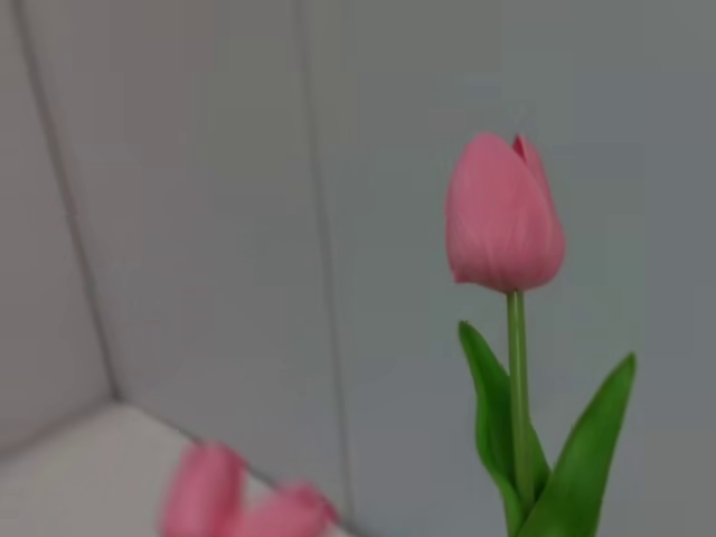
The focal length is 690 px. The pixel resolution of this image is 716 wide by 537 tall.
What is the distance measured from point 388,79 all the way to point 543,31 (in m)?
0.110

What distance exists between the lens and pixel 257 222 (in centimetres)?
61.6

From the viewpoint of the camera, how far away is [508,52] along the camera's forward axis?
0.394m

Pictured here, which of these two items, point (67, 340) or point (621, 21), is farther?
point (67, 340)

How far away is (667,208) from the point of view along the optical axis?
37.2 centimetres

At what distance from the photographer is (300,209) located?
568mm

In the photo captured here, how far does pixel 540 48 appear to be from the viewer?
381 millimetres

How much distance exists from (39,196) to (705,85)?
0.677 metres

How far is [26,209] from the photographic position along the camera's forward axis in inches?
30.43

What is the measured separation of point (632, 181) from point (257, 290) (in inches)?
14.54

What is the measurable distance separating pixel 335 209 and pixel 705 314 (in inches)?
10.44

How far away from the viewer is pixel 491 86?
409 millimetres

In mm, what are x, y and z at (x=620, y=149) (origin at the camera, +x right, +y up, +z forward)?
(150, 60, 375)

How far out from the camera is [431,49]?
0.425 metres

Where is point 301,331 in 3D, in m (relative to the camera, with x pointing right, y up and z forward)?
(-0.035, -0.064, 0.634)

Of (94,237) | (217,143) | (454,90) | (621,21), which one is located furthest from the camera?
(94,237)

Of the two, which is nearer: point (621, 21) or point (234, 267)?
point (621, 21)

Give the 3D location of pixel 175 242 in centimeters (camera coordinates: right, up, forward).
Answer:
(-16.8, 2.0, 71.0)

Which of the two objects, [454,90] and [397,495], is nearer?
[454,90]

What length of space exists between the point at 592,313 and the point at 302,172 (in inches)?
9.57

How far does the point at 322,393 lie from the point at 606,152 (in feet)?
1.194

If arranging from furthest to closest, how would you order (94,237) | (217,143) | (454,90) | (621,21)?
(94,237), (217,143), (454,90), (621,21)

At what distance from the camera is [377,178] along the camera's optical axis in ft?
1.629
